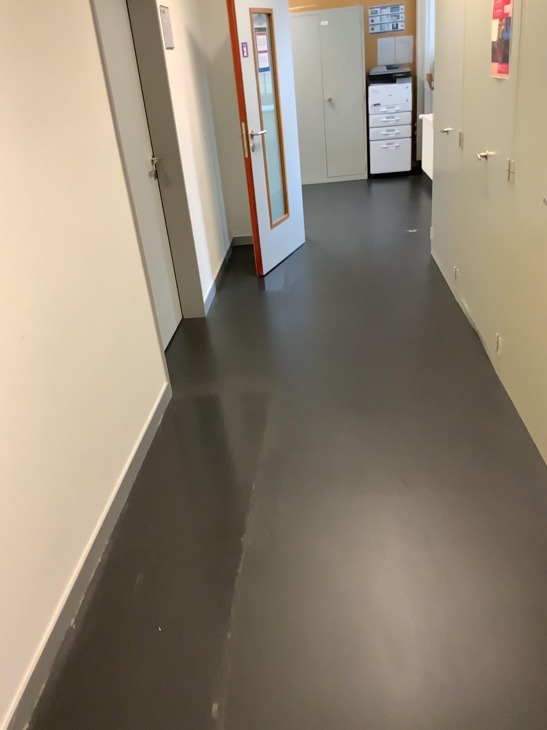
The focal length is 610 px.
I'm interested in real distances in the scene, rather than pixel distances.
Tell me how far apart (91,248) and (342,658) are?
157 cm

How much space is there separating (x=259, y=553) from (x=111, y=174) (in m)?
1.59

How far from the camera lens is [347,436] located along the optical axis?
261 cm

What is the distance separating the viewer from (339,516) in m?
2.16

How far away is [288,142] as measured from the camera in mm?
4809

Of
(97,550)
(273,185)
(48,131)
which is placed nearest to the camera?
(48,131)

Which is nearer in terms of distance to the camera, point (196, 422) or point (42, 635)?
point (42, 635)

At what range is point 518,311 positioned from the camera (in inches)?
98.3

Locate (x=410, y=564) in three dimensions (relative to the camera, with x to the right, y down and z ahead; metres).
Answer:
(0.44, 0.66, 1.92)

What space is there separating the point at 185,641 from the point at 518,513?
118 centimetres

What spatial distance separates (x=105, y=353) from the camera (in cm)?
227

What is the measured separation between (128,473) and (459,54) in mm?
2686

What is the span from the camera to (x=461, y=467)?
7.63 ft

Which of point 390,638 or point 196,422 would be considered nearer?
point 390,638

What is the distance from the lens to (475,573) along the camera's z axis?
186cm

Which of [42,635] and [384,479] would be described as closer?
[42,635]

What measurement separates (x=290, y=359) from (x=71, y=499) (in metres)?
1.63

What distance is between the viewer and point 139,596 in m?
1.92

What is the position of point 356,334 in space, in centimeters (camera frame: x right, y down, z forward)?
(49, -14, 351)

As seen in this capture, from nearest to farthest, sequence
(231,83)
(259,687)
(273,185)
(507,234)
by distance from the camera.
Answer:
(259,687) < (507,234) < (231,83) < (273,185)

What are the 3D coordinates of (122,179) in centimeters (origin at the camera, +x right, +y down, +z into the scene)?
(-65, -77, 264)

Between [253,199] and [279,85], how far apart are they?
101 cm

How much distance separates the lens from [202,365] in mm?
3352
